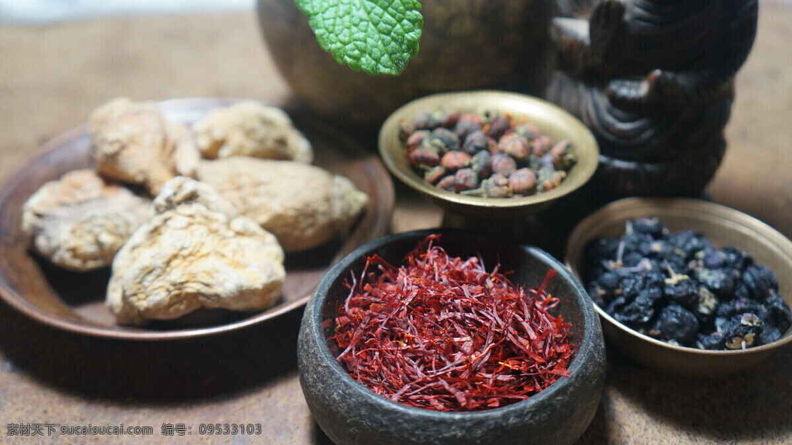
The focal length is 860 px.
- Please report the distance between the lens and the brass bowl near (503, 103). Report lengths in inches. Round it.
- About 11 in
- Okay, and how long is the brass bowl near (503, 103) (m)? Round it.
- About 0.07 m
